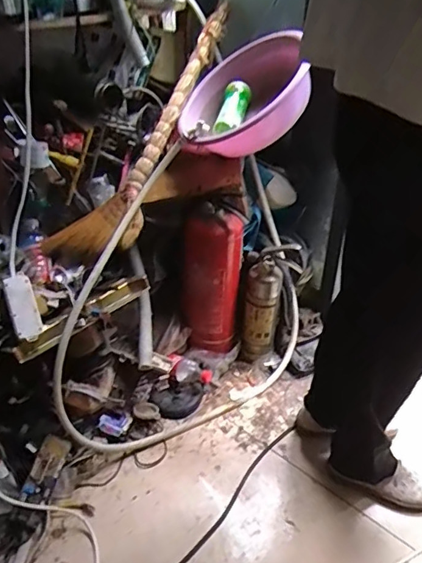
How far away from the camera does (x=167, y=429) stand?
3.872 feet

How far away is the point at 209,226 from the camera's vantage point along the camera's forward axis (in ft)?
3.836

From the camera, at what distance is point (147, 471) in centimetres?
108.9

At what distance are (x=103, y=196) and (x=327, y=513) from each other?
932 millimetres

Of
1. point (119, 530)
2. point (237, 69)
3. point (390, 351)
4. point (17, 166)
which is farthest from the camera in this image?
point (237, 69)

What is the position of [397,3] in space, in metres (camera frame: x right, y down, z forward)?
(0.208, -0.309, 0.554)

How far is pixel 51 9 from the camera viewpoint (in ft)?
3.676

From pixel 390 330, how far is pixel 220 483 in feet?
1.708

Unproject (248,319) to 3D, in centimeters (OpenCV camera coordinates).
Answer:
(10.2, 10.4, 132.3)

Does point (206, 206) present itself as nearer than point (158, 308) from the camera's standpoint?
Yes

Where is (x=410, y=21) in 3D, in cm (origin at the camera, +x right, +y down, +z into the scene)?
(22.1, -28.8, 55.1)

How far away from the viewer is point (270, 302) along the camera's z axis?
126.8 cm

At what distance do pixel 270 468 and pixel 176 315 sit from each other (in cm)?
45.0

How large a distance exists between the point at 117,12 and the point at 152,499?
1160 millimetres

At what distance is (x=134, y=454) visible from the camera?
1.116m

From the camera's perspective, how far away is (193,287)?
1.240 meters

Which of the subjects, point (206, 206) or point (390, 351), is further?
point (206, 206)

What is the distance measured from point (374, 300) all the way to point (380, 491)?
45.7 cm

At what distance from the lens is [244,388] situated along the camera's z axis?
1.299m

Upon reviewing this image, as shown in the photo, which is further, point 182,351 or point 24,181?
point 182,351

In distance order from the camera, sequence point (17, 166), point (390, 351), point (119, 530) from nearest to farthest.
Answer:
1. point (390, 351)
2. point (119, 530)
3. point (17, 166)

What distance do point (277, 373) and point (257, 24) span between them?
0.918m

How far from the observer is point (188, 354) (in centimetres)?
132.6
